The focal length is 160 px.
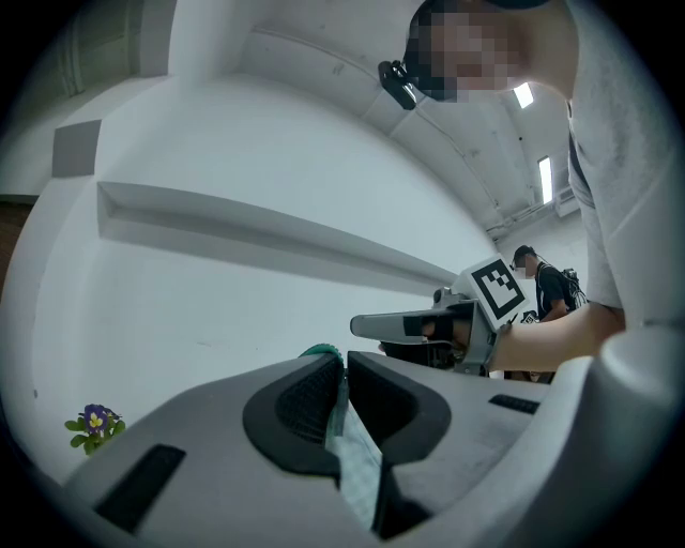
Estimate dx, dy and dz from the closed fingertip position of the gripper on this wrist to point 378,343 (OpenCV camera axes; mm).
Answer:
(166, 280, 614)

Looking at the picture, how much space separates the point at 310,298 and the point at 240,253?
32.7 cm

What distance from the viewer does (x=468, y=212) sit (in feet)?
7.54

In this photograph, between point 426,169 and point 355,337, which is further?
point 426,169

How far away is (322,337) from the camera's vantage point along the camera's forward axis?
60.9 centimetres

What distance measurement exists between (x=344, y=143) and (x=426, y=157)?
1.56 meters

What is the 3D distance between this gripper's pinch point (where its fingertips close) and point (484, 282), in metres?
0.14

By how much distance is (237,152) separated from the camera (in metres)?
0.50

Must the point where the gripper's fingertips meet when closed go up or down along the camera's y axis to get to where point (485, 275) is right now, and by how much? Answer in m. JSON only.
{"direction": "up", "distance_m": 0.051}

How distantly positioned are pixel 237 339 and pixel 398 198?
45.51 inches

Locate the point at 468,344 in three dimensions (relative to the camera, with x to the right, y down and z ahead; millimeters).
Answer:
(112, 63, 115)

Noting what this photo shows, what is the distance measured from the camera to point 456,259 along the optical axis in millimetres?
1183

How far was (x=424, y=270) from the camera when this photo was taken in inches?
39.67

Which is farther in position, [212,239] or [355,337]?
[355,337]

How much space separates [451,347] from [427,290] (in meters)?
1.06

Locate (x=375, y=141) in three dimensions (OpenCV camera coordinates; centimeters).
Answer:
(30.7, -121.0, 123.1)

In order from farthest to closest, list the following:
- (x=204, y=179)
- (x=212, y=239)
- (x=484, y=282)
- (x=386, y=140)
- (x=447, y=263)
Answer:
(x=386, y=140), (x=447, y=263), (x=212, y=239), (x=204, y=179), (x=484, y=282)

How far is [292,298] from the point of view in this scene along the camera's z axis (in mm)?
604

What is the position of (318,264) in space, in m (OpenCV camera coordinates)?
(-0.103, -0.037, 0.708)

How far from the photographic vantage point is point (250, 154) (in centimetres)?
53.1

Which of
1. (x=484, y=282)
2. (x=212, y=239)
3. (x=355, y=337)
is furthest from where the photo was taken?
(x=355, y=337)

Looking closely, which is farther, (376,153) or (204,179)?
(376,153)

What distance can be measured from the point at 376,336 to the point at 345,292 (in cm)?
57.2

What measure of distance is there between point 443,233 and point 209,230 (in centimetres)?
154.6

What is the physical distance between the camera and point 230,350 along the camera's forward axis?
1.440 feet

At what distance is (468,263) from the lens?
1328 mm

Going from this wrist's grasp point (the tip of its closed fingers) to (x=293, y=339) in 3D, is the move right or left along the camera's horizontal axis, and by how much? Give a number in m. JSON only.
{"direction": "left", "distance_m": 0.183}
